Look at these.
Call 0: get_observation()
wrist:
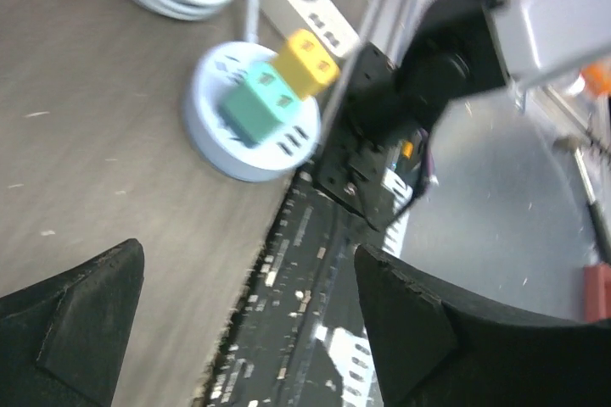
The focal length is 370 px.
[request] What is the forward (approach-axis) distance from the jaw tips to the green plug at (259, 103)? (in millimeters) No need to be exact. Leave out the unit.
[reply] 112
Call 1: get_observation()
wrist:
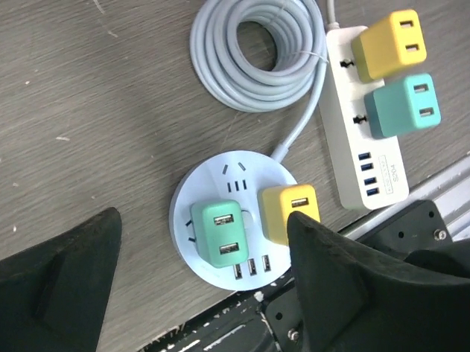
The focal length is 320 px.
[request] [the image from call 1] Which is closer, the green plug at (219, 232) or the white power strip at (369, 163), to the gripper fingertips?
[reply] green plug
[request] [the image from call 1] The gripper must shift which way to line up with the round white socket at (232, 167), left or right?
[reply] right
